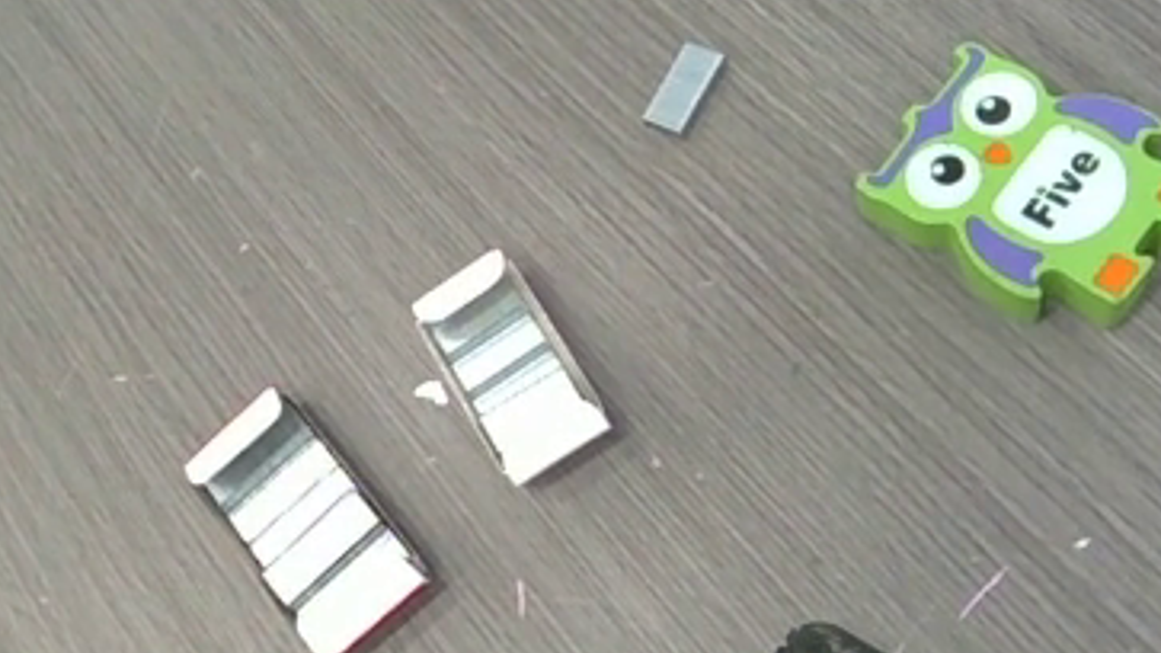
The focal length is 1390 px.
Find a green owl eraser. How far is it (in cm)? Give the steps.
Pixel: (1031, 180)
Edge pixels: (925, 106), (1156, 267)
Size in pixels = sqrt((1156 - 925)**2 + (267 - 106)**2) = 282 px
Actual size ~ 6.7 cm
Distance from the camera = focal length * actual size / size in pixels = 1390 * 6.7 / 282 = 33.0 cm
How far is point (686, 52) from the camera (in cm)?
39.1
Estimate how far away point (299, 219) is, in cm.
42.6
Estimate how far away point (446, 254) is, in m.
0.405
